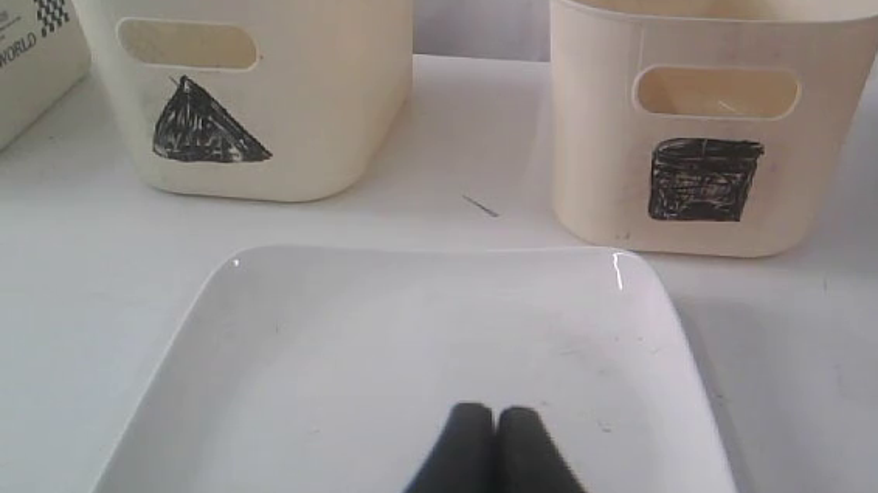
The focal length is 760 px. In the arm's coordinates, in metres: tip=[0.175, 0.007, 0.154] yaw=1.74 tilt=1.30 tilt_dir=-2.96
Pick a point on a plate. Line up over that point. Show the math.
Plate: pixel (357, 361)
Going straight down, the gripper lands: below the image
Offset right in the image ≈ -0.074 m
Offset up in the image ≈ 0.207 m
Image right, in the arm's axes = (cos(yaw), sin(yaw)) = (cos(1.74), sin(1.74)) = (-0.168, 0.986)
Image up, in the arm's axes = (-sin(yaw), cos(yaw)) = (-0.986, -0.168)
Move = offset right · image right + offset up · image up = -0.074 · (-0.168, 0.986) + 0.207 · (-0.986, -0.168) = (-0.192, -0.108) m
Goal = tip + move = (0.175, 0.007) + (-0.192, -0.108) = (-0.017, -0.101) m
Distance to move = √((-0.192)² + (-0.108)²) = 0.220 m
Lined up before moving (within 0.02 m)? 0.220 ≥ 0.02, so no
